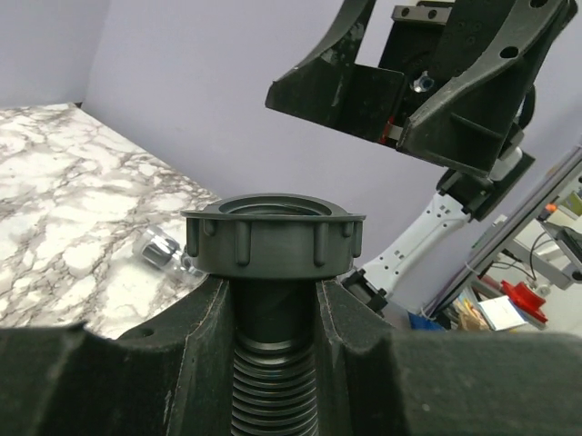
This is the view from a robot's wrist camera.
- the spot at pixel (506, 300) z distance from camera: 1140 millimeters.
- the spot at pixel (46, 282) depth estimate: 460 millimeters.
- est. distance the spot at pixel (194, 162) to the spot at pixel (46, 282): 515 millimeters.
- the spot at pixel (194, 162) camera distance: 914 millimeters.
- the spot at pixel (544, 44) distance from lens: 186 millimeters.
- camera-to-spot at pixel (450, 254) distance: 860 millimeters.
